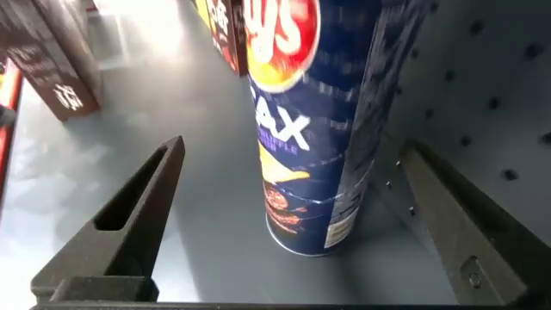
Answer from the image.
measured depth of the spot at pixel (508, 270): 7 centimetres
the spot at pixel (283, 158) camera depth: 13 centimetres
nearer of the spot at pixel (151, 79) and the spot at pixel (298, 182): The spot at pixel (298, 182)
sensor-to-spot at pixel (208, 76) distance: 35 centimetres
